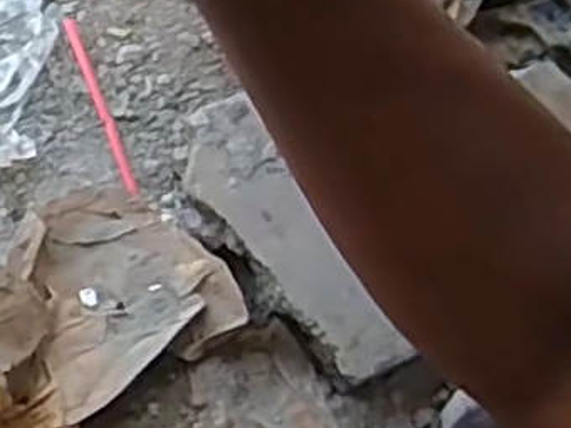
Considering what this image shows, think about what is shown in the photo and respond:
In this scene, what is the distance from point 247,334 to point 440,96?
1.949ft

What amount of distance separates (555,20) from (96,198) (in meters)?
0.578

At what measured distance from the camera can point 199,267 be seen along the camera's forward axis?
89.1cm

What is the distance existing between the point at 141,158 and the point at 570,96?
0.441m

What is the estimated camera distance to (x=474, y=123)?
0.332m

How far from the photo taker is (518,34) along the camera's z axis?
3.775ft

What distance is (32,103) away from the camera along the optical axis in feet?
3.176

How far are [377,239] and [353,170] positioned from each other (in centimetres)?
2.5

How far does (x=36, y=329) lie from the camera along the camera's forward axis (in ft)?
2.699

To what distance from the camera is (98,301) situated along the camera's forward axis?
2.883 ft

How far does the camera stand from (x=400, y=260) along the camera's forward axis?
34.9 cm

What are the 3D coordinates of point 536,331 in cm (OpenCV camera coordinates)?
(7.7, 3.6, 34.4)

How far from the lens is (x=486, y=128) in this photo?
33.3 cm

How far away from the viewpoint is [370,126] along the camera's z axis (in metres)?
0.333

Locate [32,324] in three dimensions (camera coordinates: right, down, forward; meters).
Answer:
(-0.209, 0.092, 0.820)

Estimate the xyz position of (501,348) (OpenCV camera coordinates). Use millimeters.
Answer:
(68, 42, 352)
